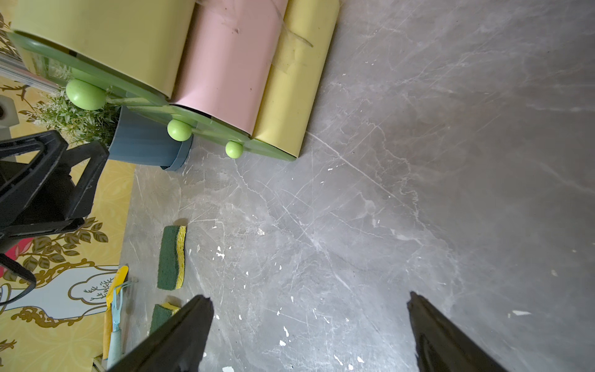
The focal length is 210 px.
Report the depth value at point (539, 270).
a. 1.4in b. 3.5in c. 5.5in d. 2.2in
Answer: c
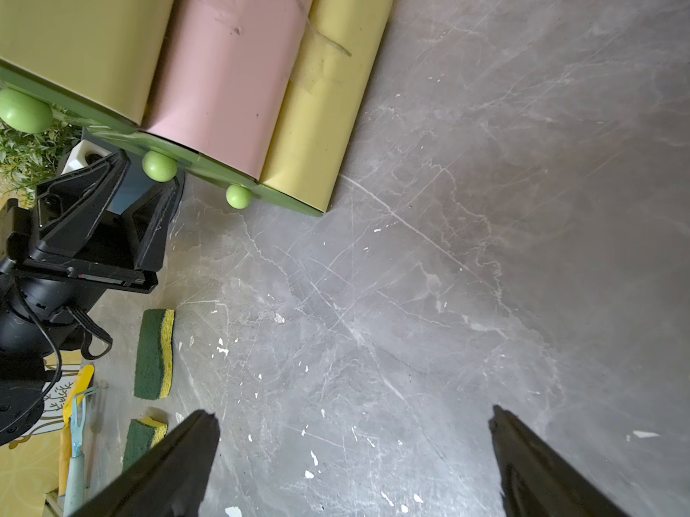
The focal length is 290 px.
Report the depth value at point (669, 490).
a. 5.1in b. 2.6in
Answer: a
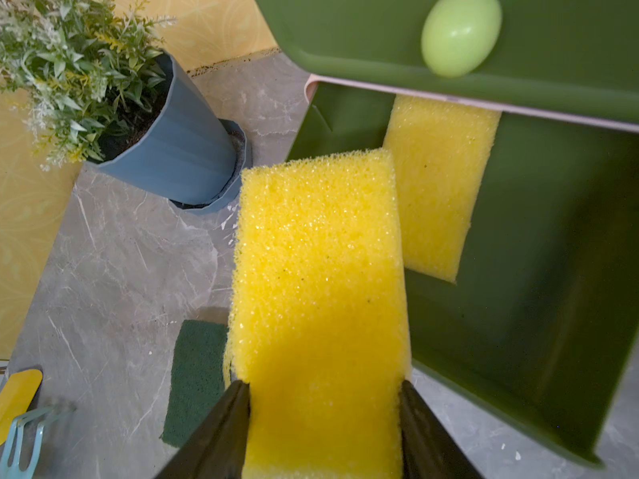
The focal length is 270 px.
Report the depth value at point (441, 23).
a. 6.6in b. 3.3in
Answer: b
